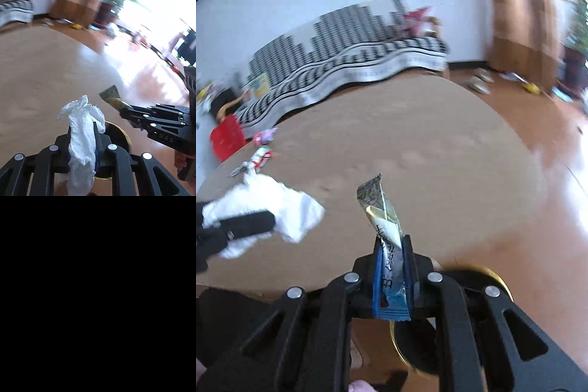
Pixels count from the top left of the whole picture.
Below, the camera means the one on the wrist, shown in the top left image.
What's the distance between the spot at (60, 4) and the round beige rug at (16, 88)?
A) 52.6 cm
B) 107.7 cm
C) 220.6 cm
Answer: C
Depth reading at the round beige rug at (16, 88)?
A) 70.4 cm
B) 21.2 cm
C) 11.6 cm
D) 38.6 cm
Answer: B
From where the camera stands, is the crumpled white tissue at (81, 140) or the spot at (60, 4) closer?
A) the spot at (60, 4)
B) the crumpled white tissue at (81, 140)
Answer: B
